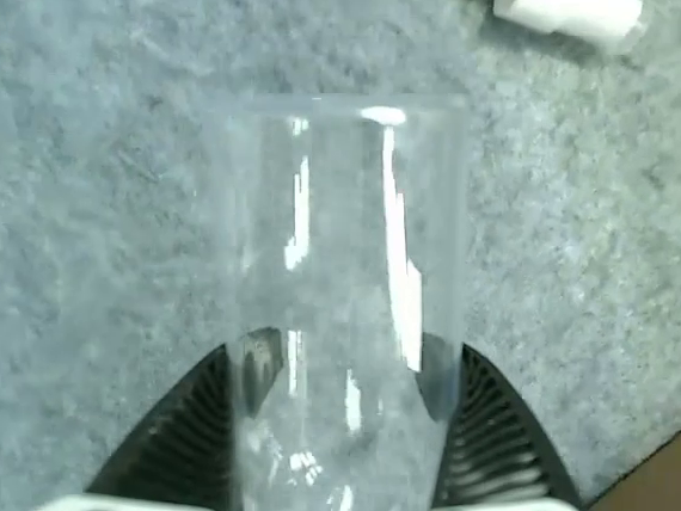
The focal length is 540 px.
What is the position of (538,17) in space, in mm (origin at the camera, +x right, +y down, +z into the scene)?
(58, -70, 155)

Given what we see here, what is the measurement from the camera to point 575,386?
0.204m

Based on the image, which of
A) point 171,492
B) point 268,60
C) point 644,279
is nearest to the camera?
point 171,492

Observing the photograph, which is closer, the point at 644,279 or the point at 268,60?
the point at 268,60

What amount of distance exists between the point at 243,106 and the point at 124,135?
3.7cm

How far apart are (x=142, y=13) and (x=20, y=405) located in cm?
13.7

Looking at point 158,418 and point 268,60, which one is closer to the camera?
point 158,418

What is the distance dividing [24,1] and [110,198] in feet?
0.197

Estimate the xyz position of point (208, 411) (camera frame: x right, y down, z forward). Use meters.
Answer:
(-0.024, 0.028, 0.099)

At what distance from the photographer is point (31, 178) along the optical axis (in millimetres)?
170

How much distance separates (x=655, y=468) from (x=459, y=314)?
104 mm

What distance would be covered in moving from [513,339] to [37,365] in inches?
6.54

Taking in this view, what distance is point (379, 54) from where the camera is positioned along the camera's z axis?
6.55 inches

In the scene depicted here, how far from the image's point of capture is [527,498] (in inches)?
3.20

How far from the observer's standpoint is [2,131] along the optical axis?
16.6 centimetres

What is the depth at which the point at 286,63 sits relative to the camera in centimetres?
16.6

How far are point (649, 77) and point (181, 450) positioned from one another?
0.582ft

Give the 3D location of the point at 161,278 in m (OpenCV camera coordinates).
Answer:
(-0.059, 0.008, 0.182)

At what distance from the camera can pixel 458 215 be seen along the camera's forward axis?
182 mm

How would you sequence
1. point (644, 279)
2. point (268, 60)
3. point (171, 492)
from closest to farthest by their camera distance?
1. point (171, 492)
2. point (268, 60)
3. point (644, 279)

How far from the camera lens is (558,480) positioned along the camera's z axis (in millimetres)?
83

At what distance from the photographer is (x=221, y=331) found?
189 millimetres

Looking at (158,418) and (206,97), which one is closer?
(158,418)
